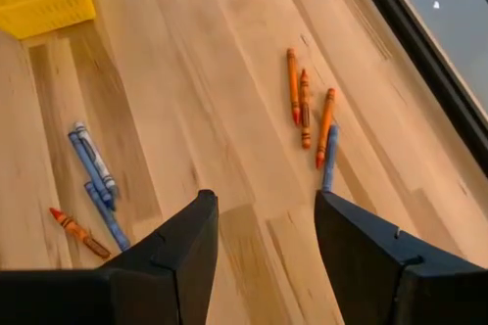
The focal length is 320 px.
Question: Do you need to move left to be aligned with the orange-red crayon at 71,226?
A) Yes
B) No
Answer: A

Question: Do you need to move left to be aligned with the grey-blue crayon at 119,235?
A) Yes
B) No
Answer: A

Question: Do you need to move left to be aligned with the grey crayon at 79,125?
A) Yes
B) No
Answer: A

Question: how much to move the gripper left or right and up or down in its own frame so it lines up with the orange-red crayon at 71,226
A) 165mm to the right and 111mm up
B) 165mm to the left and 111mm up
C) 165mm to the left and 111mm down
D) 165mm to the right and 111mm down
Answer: C

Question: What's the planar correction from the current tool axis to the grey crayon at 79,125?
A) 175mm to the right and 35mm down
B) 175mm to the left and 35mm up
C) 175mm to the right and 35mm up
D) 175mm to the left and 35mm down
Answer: D

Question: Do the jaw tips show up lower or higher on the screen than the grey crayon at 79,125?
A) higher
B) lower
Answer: B

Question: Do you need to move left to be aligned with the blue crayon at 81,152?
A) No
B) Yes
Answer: B

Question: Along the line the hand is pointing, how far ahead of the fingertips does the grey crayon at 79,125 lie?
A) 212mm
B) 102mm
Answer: A

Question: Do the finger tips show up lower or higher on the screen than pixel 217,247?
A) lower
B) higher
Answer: B

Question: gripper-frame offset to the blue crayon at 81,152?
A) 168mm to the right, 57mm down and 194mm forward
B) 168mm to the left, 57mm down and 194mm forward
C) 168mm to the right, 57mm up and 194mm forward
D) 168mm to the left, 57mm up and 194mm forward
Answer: B

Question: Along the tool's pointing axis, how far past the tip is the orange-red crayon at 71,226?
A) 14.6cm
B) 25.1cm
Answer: A

